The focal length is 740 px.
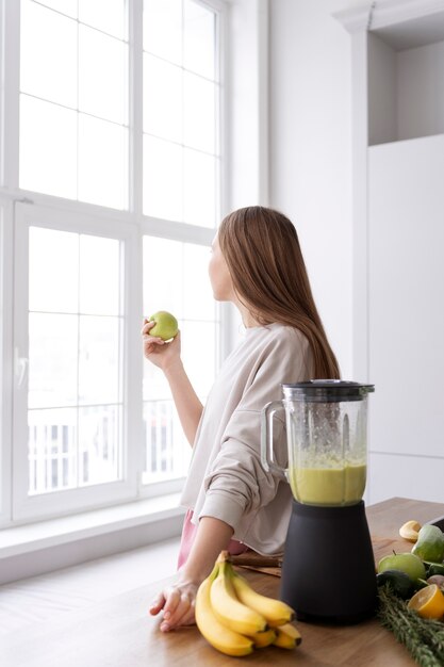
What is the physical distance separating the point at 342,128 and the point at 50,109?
1469mm

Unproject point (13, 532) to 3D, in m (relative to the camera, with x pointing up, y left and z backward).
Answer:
(-0.78, 0.82, -2.91)

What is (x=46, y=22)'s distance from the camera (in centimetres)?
323

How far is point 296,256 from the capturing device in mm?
1467

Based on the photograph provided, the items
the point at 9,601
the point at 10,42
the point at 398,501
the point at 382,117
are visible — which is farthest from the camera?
the point at 382,117

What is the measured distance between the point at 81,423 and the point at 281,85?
2127mm

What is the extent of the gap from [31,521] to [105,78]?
2.05 metres

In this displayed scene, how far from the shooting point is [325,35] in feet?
12.7

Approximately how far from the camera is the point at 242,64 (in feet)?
13.5

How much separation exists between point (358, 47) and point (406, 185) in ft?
2.50

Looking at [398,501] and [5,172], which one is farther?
[5,172]

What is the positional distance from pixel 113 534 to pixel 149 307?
114cm

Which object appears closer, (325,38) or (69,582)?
(69,582)

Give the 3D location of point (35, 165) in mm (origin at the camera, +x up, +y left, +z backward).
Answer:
(710, 789, -3148)

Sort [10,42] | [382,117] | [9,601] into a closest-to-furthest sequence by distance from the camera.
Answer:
1. [9,601]
2. [10,42]
3. [382,117]

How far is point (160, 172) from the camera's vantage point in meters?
3.82

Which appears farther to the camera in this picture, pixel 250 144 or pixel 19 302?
pixel 250 144

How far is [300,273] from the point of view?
1.46 meters

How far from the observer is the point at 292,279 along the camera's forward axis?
145 cm

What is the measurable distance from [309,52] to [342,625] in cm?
349

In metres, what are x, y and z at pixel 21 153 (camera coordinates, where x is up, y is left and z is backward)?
(0.75, 0.83, -3.09)

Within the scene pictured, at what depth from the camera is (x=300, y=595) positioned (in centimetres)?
101

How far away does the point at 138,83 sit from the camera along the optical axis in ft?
12.0
